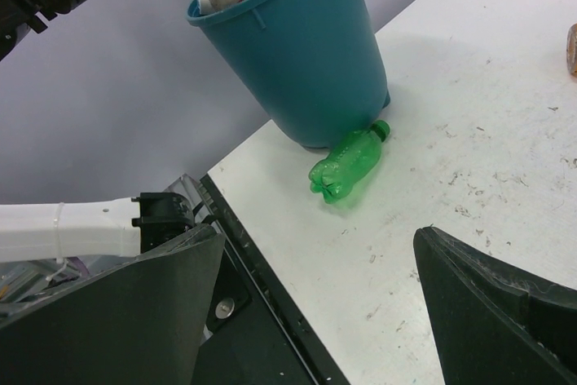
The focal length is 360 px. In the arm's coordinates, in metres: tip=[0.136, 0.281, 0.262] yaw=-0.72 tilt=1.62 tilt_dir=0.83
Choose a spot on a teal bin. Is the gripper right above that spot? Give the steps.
Teal bin: at (294, 42)
Where the gripper would land: (442, 383)
Offset right in the picture ≈ -0.059 m
Offset up in the picture ≈ 0.336 m
Picture right, in the arm's axes = (cos(yaw), sin(yaw)) = (cos(-0.72), sin(-0.72)) = (0.752, -0.659)
Picture up, in the arm's axes = (-sin(yaw), cos(yaw)) = (0.659, 0.752)
Move = offset right · picture right + offset up · picture up = -0.059 · (0.752, -0.659) + 0.336 · (0.659, 0.752) = (0.177, 0.292) m
Target = tip + move = (0.136, 0.281) + (0.177, 0.292) = (0.313, 0.573) m
Length of the move = √(0.177² + 0.292²) = 0.341 m
Lined up (within 0.02 m)? 0.341 ≥ 0.02, so no
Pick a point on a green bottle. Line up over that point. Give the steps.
Green bottle: at (340, 170)
Where the gripper would land: (442, 383)
Offset right in the picture ≈ -0.066 m
Offset up in the picture ≈ 0.253 m
Picture right, in the arm's axes = (cos(yaw), sin(yaw)) = (cos(-0.72), sin(-0.72)) = (0.752, -0.659)
Picture up, in the arm's axes = (-sin(yaw), cos(yaw)) = (0.659, 0.752)
Move = offset right · picture right + offset up · picture up = -0.066 · (0.752, -0.659) + 0.253 · (0.659, 0.752) = (0.117, 0.234) m
Target = tip + move = (0.136, 0.281) + (0.117, 0.234) = (0.253, 0.515) m
Length of the move = √(0.117² + 0.234²) = 0.262 m
Lined up before moving (within 0.02 m)? 0.262 ≥ 0.02, so no
